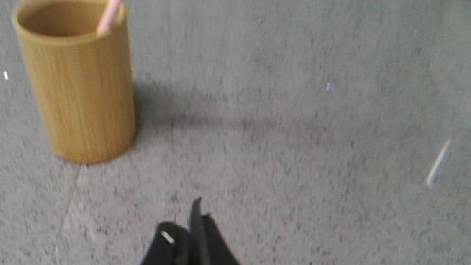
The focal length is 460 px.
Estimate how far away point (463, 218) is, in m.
0.36
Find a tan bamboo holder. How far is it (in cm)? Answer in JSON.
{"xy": [79, 70], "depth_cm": 33.2}
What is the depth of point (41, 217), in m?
0.37
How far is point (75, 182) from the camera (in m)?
0.39
